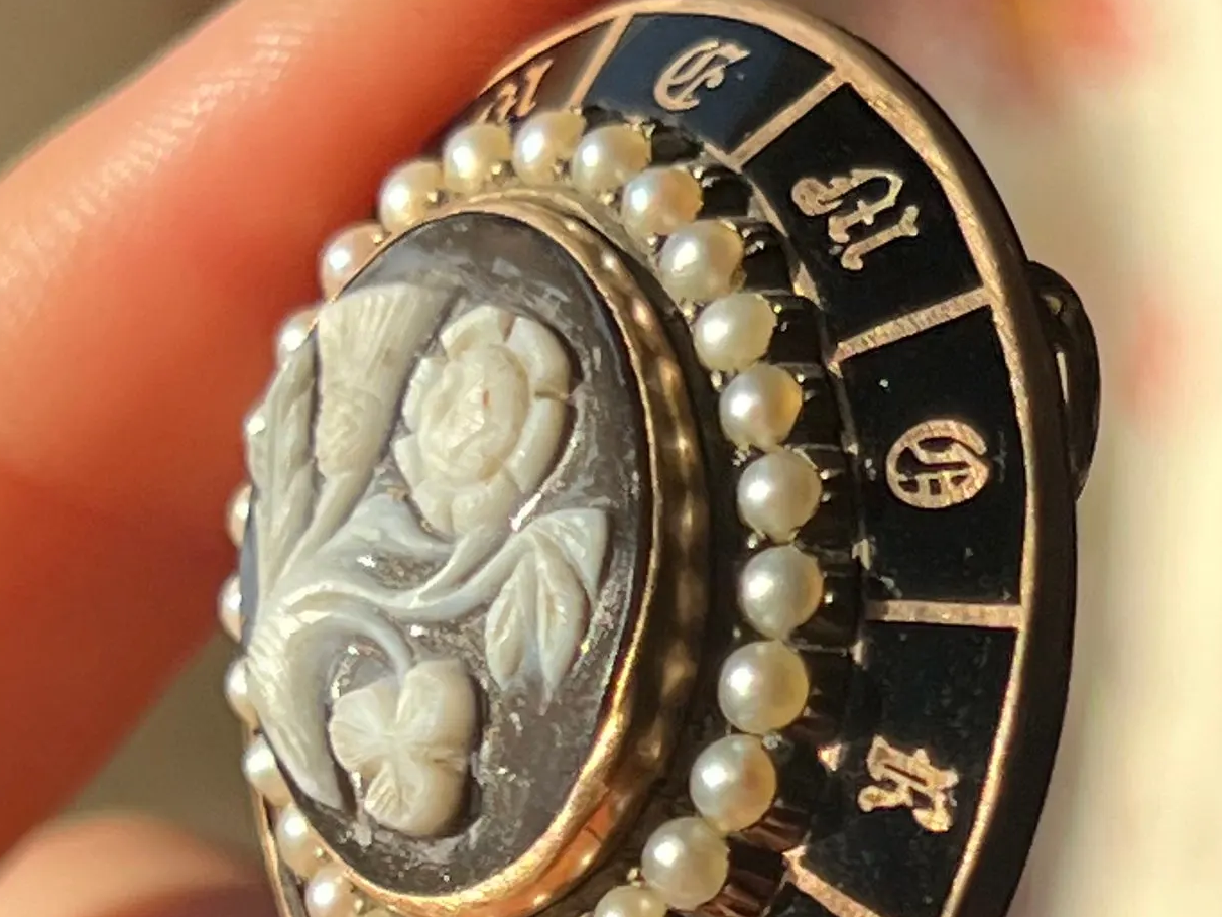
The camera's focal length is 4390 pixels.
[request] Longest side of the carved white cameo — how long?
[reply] About 0.7 in
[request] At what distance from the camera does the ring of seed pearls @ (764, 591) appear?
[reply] About 4.6 in
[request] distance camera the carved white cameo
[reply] About 4.8 in
